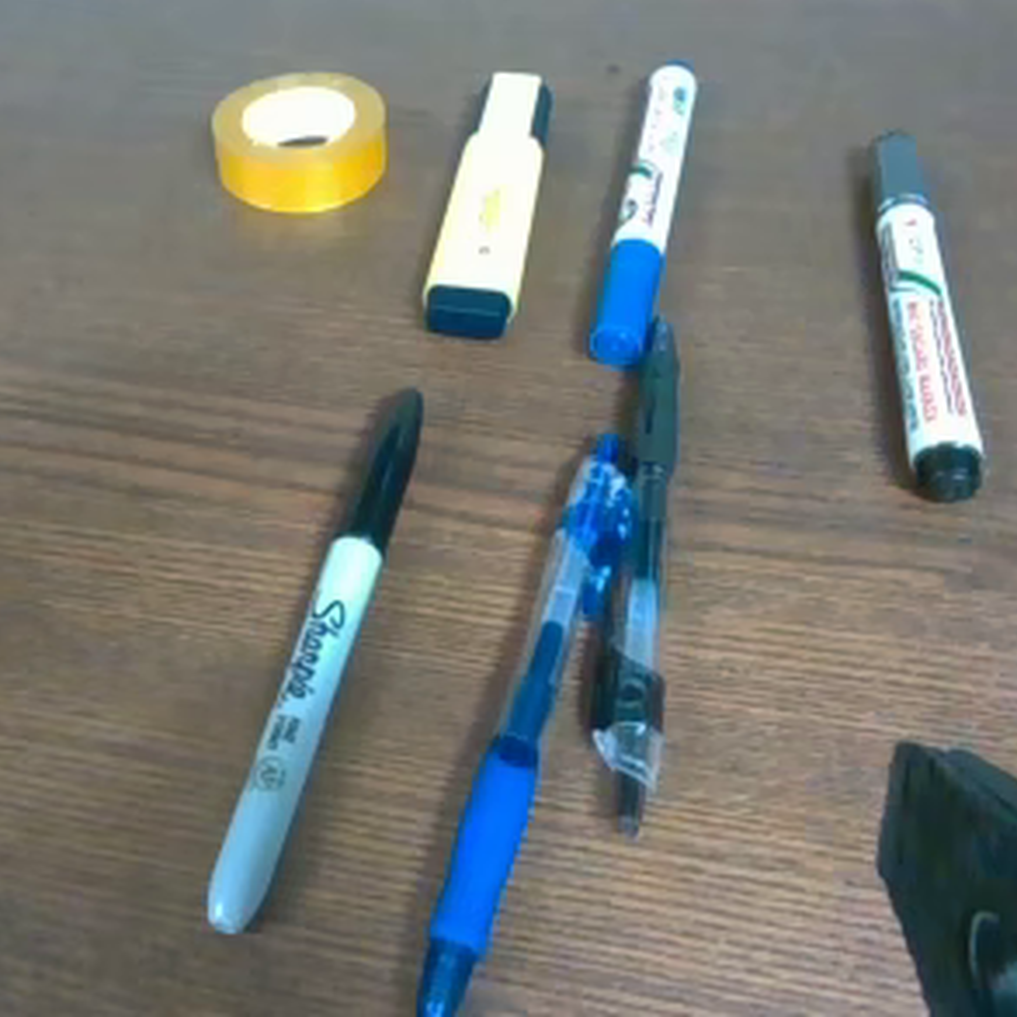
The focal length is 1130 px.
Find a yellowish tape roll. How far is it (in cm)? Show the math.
Location: (296, 119)
Edge pixels: (216, 142), (383, 142)
Size in the image = 383 − 216 = 167 px
Physical size ≈ 5.3 cm
Depth = focal length × physical size / size in the image = 1130 × 5.3 / 167 = 35.9 cm
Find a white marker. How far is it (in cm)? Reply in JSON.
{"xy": [265, 813], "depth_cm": 21.9}
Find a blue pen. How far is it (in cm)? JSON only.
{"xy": [588, 543], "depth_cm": 25.9}
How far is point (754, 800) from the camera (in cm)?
22.5
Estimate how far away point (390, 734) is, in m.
0.239
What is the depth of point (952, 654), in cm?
24.4
